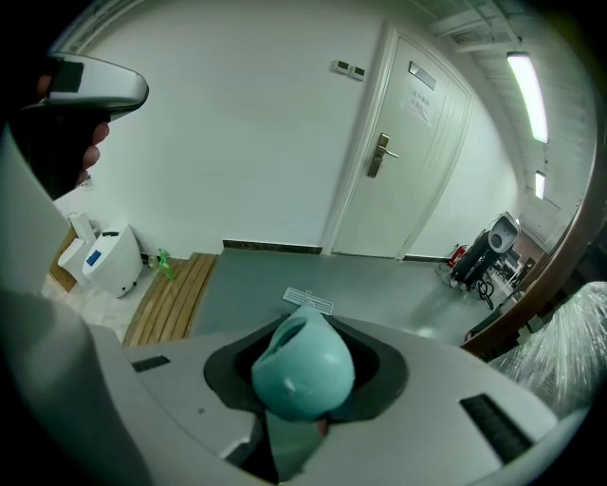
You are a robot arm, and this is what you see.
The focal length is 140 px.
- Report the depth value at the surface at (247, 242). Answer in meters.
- Roughly 1.350 m.
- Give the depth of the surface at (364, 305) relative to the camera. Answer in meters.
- 1.165 m.
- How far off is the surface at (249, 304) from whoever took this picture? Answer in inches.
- Close to 38.1 in.
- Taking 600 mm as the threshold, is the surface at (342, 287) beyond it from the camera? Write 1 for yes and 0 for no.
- 1
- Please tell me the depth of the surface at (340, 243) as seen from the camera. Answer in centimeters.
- Maybe 153.9 cm.
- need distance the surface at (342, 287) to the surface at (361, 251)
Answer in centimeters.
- Somewhere around 58.9 cm.
